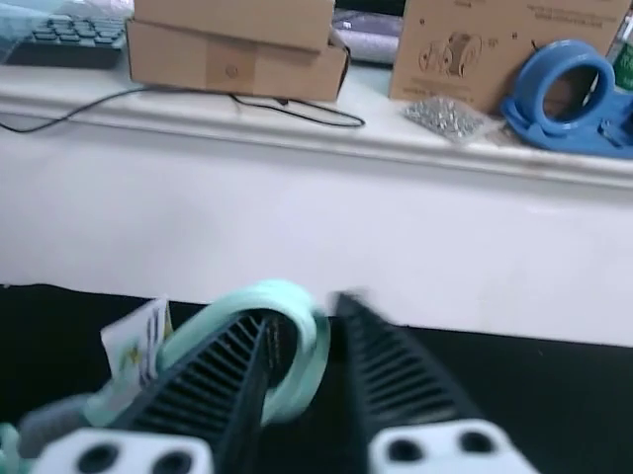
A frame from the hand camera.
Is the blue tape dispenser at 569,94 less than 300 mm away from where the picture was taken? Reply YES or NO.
NO.
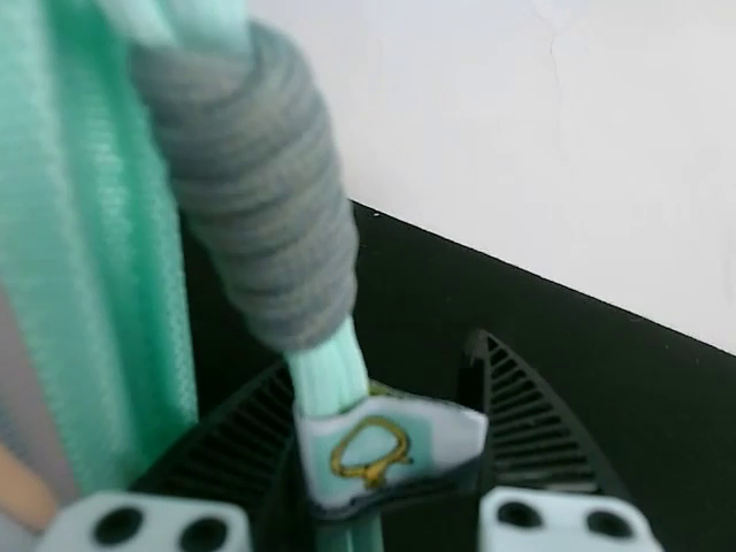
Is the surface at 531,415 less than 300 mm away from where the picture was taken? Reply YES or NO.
YES.
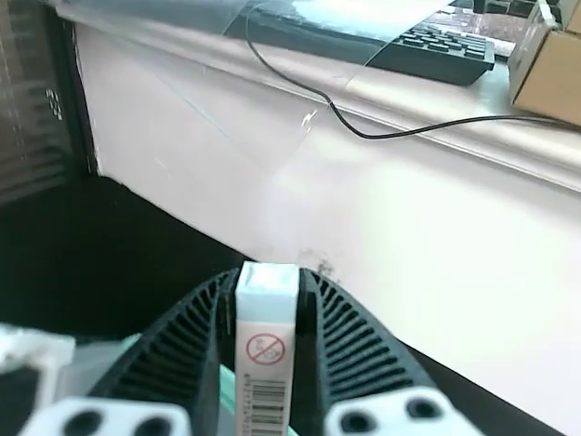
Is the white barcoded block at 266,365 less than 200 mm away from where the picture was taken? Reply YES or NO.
YES.
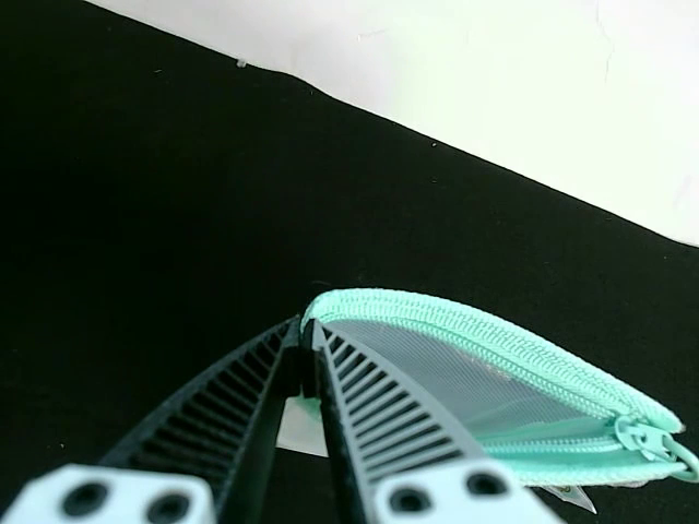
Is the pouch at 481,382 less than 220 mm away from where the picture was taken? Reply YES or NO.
YES.
